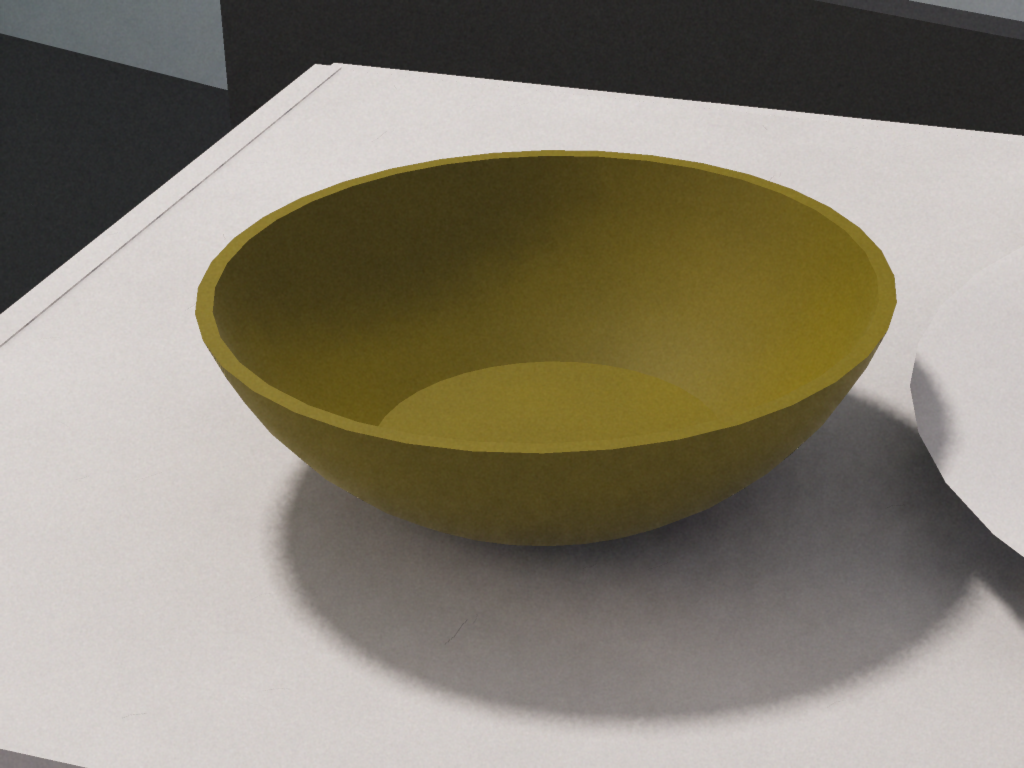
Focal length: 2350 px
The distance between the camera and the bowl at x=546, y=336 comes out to 45.0 centimeters.
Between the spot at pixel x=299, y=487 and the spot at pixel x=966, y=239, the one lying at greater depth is the spot at pixel x=966, y=239.
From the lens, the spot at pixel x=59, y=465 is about 42.5 centimeters away.
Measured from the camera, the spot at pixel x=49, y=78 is 395.7 centimeters away.
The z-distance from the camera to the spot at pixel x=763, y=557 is 39.1 centimeters.
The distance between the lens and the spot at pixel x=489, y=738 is 34.9 centimeters.
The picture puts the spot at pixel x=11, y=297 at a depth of 319.7 centimeters.
